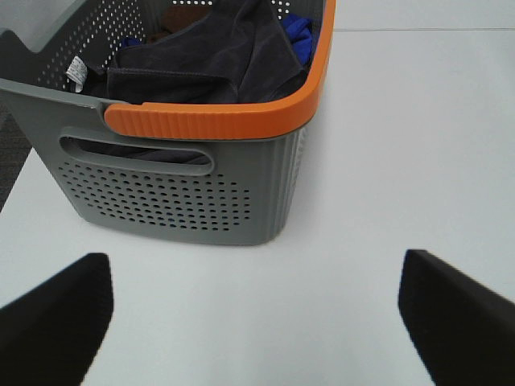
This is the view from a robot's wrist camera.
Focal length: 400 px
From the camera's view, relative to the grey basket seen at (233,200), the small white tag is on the left.
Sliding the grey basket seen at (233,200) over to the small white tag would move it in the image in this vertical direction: up.
